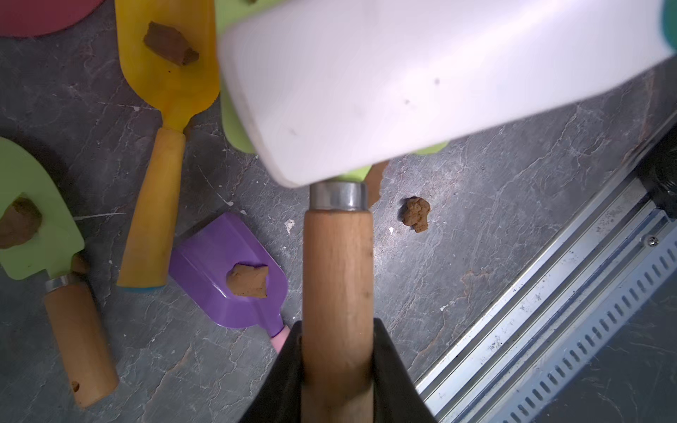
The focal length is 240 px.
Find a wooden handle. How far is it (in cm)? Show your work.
Pixel: (337, 341)
Endpoints: (302, 316), (373, 315)
Size in the image = √((373 − 302)² + (316 − 315)²) = 71 px
Real size ≈ 1.9 cm
Distance = focal length × real size / size in the image = 240 × 1.9 / 71 = 6.4 cm
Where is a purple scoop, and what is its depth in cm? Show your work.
Pixel: (224, 245)
Endpoints: (195, 234), (276, 334)
Size in the image = √((276 − 195)² + (334 − 234)²) = 129 px
Real size ≈ 9.9 cm
Distance = focal length × real size / size in the image = 240 × 9.9 / 129 = 18.4 cm
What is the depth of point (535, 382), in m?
0.246
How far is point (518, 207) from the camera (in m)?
0.223
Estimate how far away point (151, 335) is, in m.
0.199
